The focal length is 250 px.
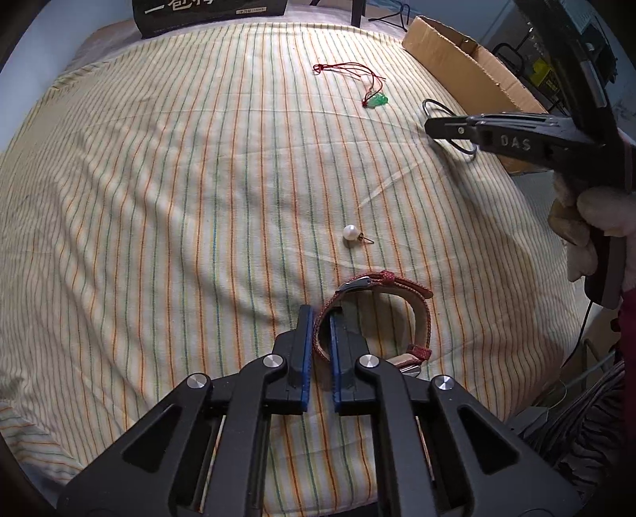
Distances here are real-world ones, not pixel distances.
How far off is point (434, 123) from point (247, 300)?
7.51 inches

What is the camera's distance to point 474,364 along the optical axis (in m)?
0.127

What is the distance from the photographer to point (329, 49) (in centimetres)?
20.7

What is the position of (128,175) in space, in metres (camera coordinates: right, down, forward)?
(-0.125, -0.050, 0.120)

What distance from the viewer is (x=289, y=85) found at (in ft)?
0.561

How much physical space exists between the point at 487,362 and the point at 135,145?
0.294 metres

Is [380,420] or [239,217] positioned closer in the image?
[380,420]

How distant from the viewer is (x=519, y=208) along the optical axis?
0.184m

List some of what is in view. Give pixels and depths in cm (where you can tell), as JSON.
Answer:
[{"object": "red watch", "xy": [413, 318], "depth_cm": 13.0}, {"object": "bangle", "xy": [433, 104]}, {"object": "pearl earring", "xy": [351, 232], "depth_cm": 13.7}]

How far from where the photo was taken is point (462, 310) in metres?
0.137

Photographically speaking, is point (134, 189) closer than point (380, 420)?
No

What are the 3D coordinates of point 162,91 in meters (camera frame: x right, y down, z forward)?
(-0.136, -0.140, 0.147)

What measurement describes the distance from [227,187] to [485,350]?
0.656ft

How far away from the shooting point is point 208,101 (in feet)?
0.496

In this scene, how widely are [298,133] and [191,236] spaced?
0.097m

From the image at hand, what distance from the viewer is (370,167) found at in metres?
0.156

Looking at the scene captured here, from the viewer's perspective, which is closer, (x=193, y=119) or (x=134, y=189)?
(x=134, y=189)

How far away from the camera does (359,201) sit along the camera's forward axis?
0.147 metres
